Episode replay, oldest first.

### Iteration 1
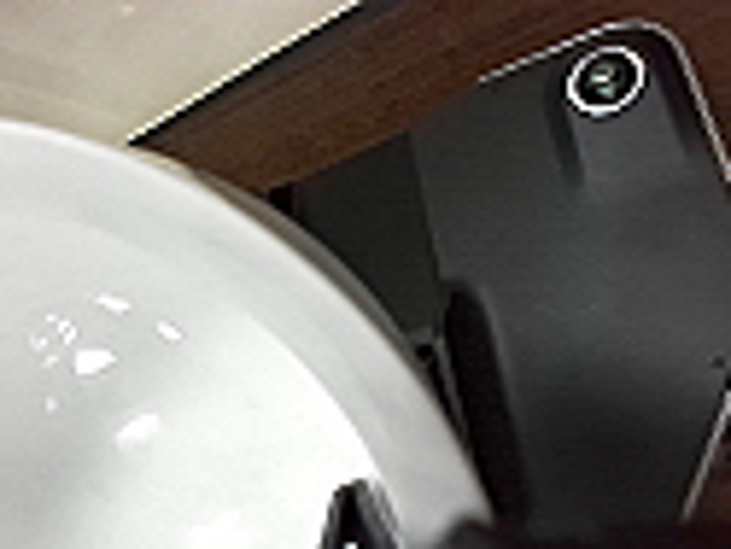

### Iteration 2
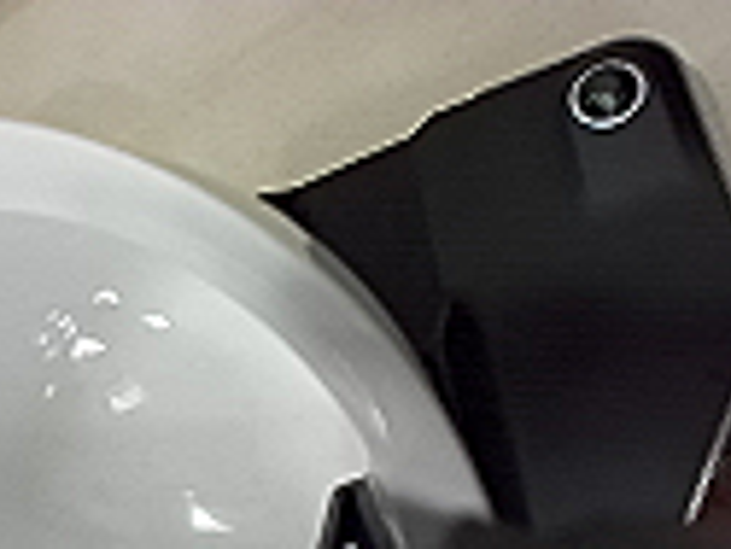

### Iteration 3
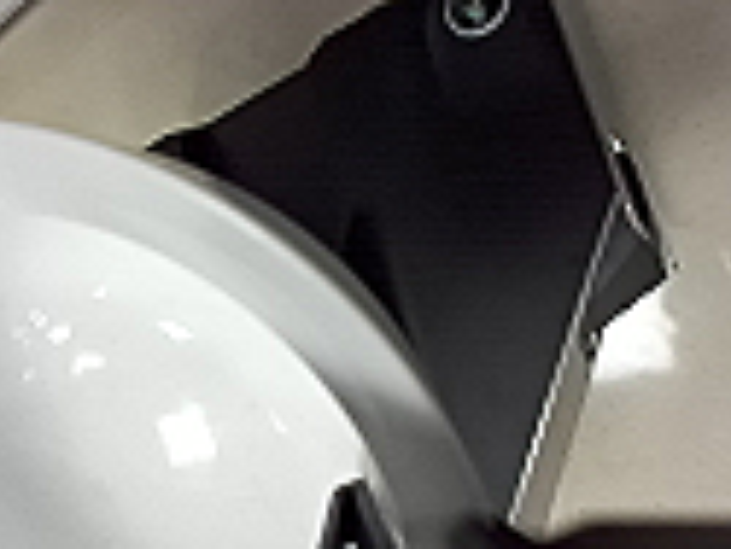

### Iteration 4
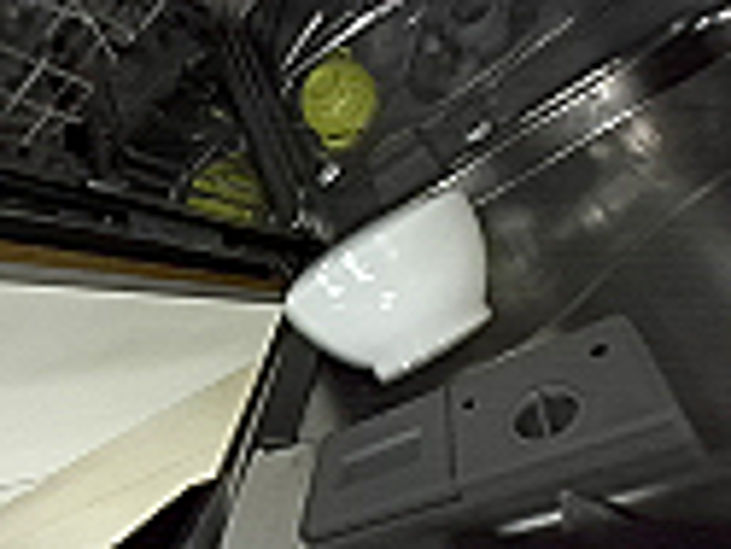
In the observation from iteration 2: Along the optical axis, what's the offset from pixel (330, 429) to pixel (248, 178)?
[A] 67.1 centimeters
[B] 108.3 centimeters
A

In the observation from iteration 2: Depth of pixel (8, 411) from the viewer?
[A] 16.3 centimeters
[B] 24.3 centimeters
A

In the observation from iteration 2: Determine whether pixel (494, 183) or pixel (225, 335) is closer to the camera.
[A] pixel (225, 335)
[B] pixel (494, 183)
A

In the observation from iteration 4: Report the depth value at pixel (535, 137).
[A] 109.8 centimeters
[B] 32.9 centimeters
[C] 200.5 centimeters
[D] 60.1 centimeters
D

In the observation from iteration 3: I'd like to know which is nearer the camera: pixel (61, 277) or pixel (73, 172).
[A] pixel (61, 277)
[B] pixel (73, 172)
B

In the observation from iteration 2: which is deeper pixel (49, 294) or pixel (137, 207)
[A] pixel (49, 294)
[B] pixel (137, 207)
A

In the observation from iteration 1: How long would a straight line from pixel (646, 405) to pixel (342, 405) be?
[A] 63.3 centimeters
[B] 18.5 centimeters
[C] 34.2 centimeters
C

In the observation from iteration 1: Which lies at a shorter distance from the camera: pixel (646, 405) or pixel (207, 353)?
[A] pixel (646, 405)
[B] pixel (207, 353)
B

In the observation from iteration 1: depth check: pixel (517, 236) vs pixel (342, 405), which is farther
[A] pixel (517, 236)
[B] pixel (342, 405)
A

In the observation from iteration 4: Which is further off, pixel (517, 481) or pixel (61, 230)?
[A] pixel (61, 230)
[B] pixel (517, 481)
A

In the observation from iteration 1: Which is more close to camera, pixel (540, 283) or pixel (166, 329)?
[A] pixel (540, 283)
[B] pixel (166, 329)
B

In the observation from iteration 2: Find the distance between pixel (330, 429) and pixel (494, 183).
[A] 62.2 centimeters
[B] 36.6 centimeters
B

